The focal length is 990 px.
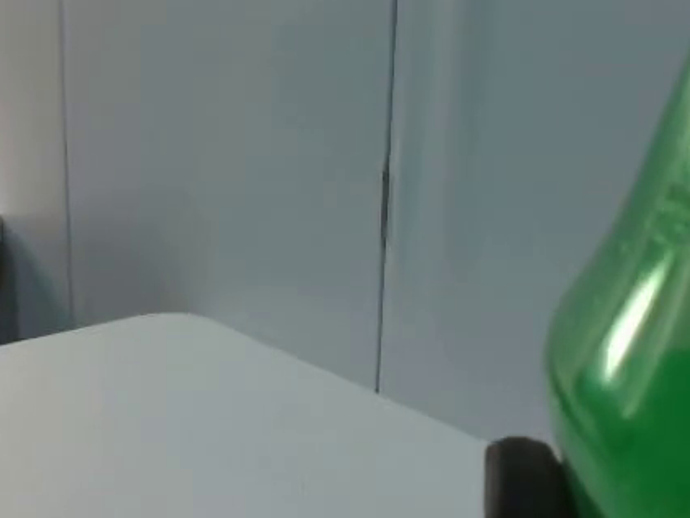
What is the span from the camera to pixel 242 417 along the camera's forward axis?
57.0 centimetres

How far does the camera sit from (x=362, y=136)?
0.585m

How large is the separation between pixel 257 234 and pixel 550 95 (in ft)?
0.850

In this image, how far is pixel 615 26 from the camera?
45.0cm

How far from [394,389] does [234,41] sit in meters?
0.255

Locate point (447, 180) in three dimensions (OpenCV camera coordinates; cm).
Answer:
(5.6, -4.3, 54.0)

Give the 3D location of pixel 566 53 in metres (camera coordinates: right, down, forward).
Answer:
(0.106, -0.098, 0.471)

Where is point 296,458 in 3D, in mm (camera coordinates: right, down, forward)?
(-25, 103, 520)

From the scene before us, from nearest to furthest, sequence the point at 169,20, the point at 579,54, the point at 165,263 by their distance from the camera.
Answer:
the point at 579,54 < the point at 169,20 < the point at 165,263

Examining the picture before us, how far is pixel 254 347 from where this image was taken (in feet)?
2.222

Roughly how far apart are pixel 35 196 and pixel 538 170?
1.859 feet

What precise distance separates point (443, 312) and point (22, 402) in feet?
0.808

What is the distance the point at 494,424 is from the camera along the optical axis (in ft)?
1.776

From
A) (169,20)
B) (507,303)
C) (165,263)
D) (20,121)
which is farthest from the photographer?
(20,121)

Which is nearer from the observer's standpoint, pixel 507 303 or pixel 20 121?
pixel 507 303

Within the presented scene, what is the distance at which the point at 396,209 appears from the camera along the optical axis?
0.572 m

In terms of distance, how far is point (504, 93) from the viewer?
50.2 cm

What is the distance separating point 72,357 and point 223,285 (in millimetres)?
117

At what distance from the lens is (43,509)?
0.466m

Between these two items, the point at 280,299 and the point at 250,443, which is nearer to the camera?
the point at 250,443

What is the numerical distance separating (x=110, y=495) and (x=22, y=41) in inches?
21.18

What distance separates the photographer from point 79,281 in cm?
87.6
